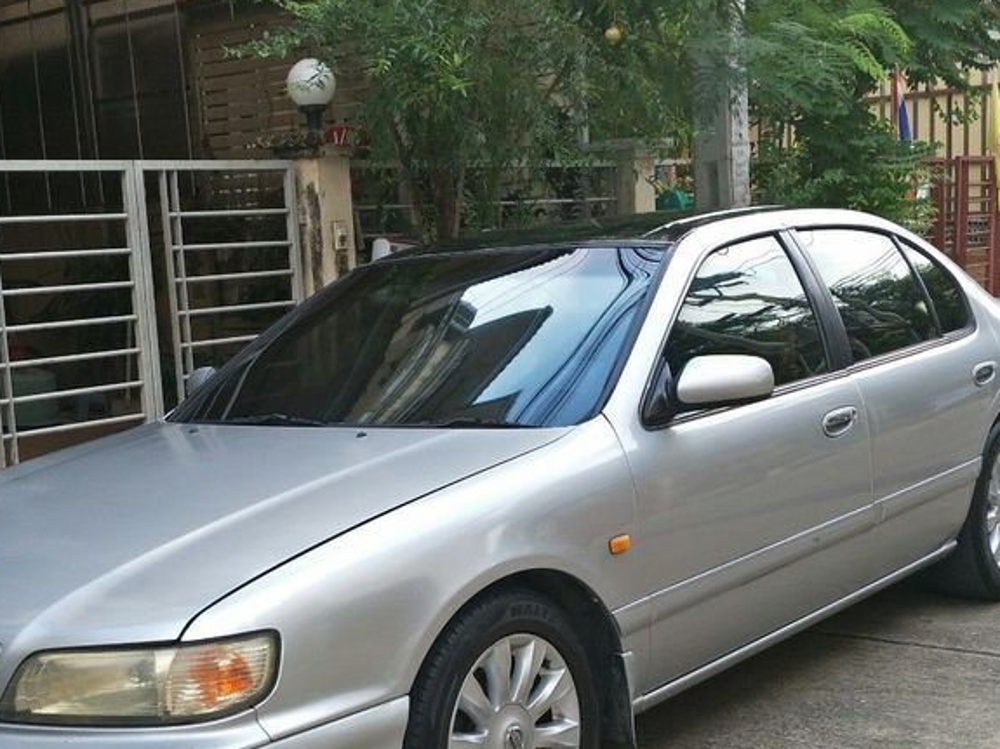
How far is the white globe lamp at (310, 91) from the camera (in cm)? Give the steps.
Opposite edges: (312, 57), (312, 133)
Actual size ≈ 37.7 cm
Size in pixels = 133 − 57 = 76 px
Focal length ≈ 1520 px
Depth = focal length × actual size / size in pixels = 1520 × 37.7 / 76 = 754.0 cm
